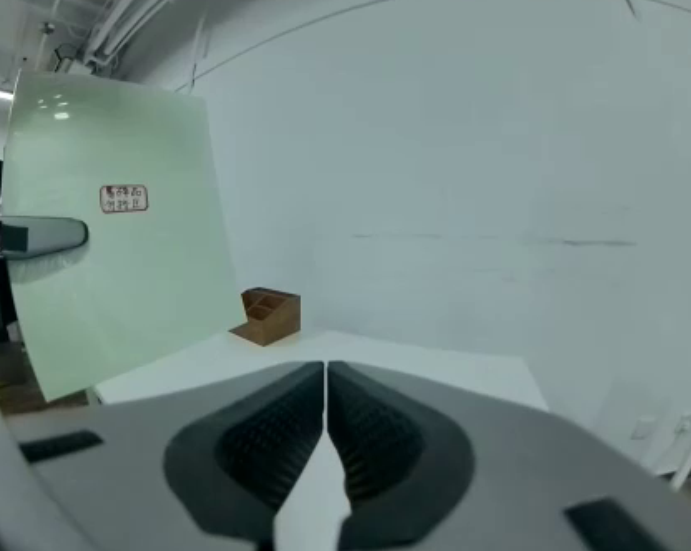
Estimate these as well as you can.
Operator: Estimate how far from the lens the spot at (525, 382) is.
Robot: 19.9 inches
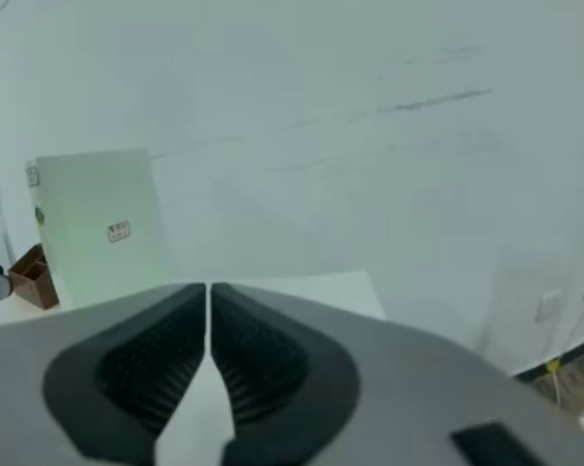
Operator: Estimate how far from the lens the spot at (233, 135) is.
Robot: 25.5 inches
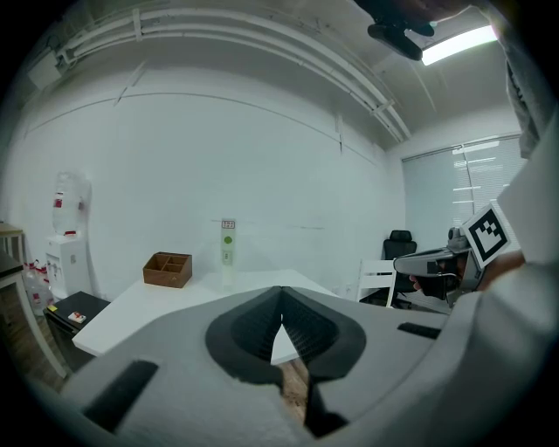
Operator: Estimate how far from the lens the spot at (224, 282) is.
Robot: 19.2 inches
